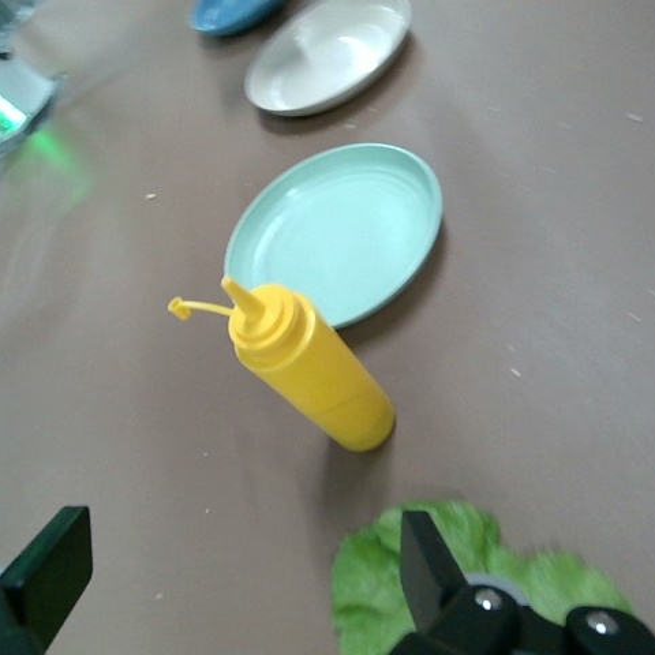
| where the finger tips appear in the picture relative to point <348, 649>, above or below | Above |
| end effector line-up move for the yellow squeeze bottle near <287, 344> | Right: 1.2 cm / up: 4.2 cm |
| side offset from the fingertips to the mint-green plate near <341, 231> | Right: 6.3 cm |
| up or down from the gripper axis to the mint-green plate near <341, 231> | Up |
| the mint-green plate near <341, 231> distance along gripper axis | 31.9 cm |
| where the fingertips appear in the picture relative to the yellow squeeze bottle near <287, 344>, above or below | Below |
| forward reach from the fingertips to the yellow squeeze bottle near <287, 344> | 9.6 cm |
